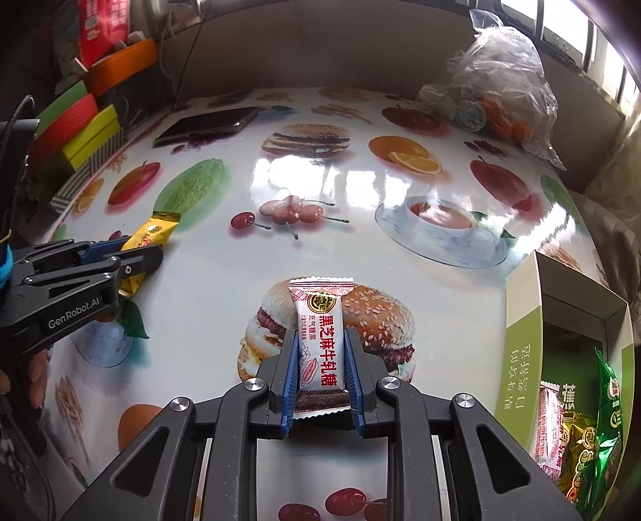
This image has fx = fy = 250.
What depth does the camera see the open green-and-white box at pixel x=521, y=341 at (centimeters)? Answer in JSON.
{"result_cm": 9.6}
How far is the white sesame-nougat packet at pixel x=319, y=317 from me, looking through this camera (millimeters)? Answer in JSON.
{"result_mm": 114}
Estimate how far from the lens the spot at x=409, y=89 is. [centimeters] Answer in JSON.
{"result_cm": 33.1}
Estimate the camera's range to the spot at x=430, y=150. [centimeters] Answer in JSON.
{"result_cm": 22.5}
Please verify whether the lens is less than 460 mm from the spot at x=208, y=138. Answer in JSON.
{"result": true}
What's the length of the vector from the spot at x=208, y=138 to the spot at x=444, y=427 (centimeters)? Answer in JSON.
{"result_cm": 35.6}
